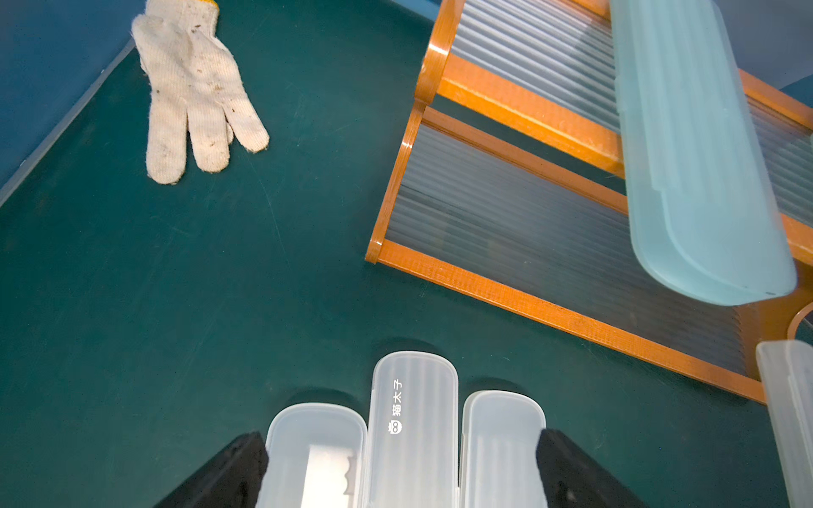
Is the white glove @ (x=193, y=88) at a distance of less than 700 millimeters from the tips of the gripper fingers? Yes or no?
yes
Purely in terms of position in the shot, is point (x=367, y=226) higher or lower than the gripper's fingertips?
higher
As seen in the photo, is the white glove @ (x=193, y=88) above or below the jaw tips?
above
